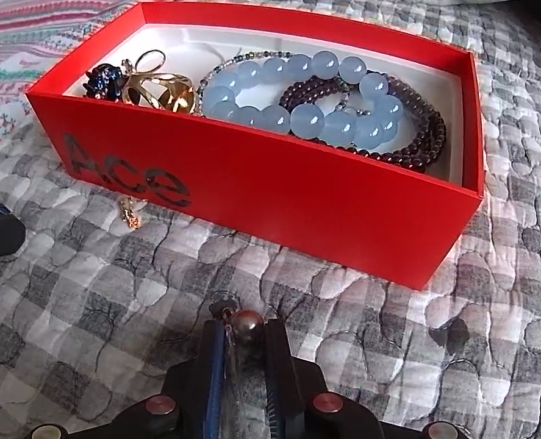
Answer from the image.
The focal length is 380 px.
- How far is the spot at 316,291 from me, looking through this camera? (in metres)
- Somewhere near 0.140 metres.
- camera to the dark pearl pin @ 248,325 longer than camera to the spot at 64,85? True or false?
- false
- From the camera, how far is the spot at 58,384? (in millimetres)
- That's 113 millimetres.
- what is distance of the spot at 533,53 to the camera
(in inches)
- The camera is 11.5 inches from the spot at 533,53.
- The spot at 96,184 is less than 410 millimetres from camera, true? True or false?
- true
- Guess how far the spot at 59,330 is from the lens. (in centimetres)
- I'd estimate 12.6 centimetres.
